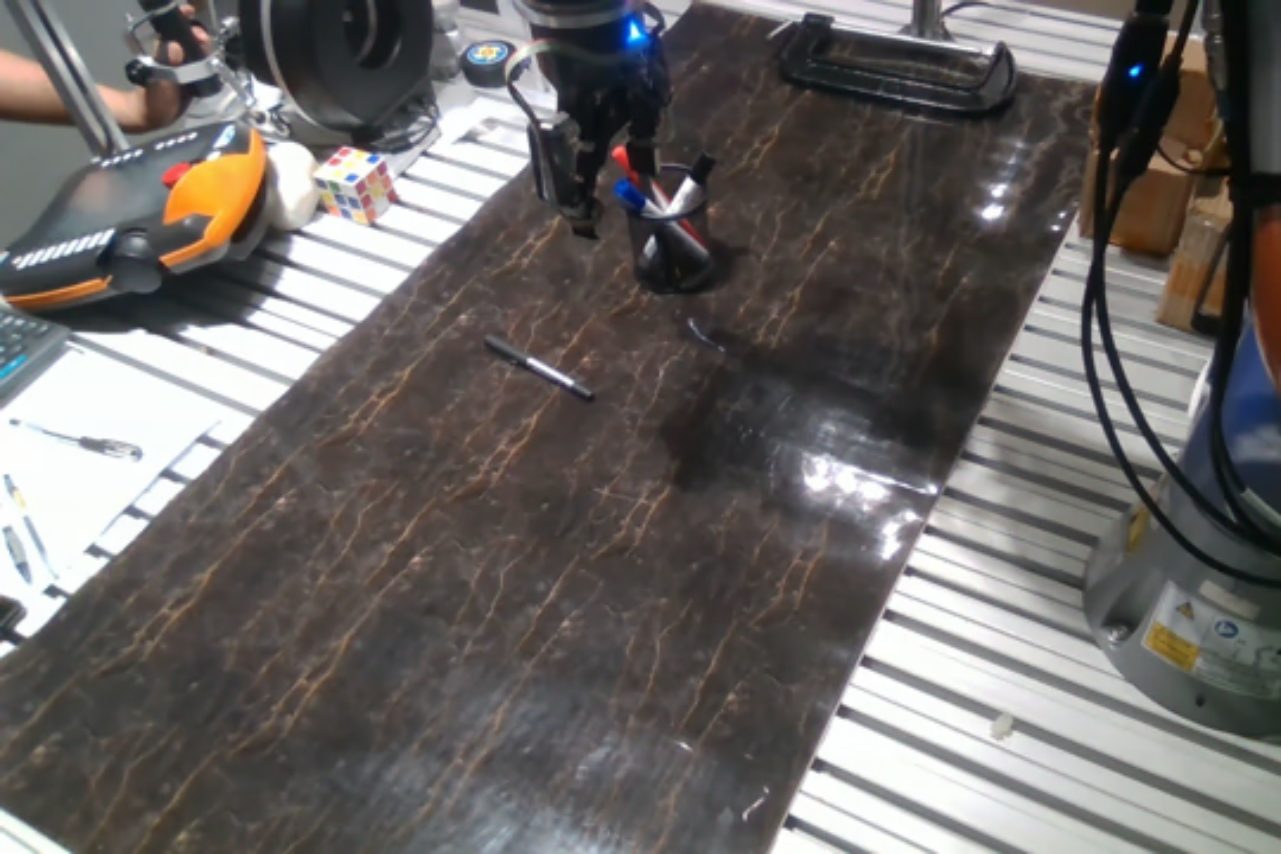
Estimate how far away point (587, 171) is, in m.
0.768
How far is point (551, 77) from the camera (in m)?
0.731
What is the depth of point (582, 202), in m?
0.784
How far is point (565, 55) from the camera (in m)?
0.712
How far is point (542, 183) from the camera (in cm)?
75.7
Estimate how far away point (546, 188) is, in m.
0.760
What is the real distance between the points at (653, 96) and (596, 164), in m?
0.103
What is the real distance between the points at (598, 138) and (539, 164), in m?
0.046
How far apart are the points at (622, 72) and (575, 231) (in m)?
0.126
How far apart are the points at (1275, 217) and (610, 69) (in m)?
0.426
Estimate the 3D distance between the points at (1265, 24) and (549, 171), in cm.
45.3
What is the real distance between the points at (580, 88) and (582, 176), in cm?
6.3
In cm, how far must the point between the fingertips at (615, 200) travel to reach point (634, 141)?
5.0
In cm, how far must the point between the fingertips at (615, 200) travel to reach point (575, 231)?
5.6
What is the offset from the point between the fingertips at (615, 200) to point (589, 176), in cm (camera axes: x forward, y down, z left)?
-6.7, -0.3, 1.0
